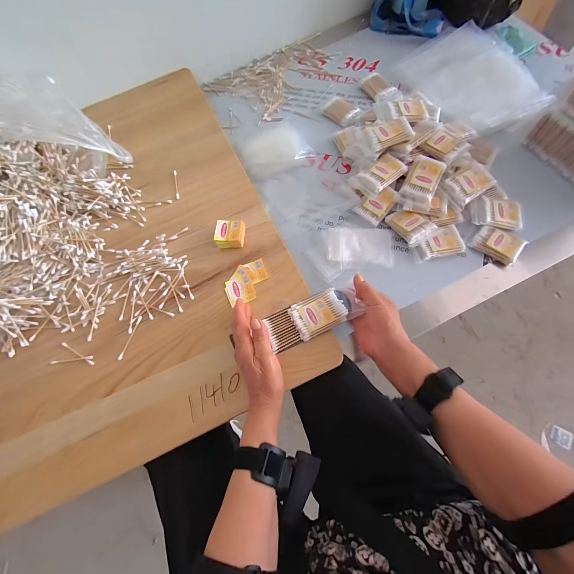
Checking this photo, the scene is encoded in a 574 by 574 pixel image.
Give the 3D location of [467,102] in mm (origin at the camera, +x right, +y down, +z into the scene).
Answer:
(376, -384, 568)

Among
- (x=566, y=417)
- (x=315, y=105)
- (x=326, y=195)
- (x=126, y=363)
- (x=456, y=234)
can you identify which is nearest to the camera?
(x=126, y=363)

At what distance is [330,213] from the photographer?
1.797ft

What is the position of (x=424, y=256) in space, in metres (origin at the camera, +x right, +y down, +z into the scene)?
(0.246, -0.054, 0.489)

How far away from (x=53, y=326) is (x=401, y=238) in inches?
24.42

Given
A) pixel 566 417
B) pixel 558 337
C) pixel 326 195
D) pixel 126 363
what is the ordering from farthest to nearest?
pixel 558 337 > pixel 566 417 > pixel 326 195 > pixel 126 363

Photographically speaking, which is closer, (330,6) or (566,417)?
(330,6)

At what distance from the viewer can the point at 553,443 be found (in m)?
0.754

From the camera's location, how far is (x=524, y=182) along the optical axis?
582mm

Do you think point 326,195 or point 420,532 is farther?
point 326,195

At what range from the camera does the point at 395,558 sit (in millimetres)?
253

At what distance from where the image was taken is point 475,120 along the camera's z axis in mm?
537

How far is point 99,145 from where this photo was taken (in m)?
0.472

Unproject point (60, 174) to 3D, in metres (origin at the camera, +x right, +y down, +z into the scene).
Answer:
(-0.437, -0.217, 0.527)

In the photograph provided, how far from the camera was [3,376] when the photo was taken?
0.432 metres

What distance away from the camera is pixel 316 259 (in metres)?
0.509

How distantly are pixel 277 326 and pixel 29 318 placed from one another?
16.21 inches

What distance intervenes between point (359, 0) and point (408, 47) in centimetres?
18.0

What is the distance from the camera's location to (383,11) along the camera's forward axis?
2.295 feet

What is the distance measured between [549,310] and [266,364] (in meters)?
1.048

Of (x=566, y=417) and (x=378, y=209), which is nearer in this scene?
(x=378, y=209)

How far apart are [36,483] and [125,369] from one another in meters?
0.180

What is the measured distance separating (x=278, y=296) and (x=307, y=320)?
0.213ft
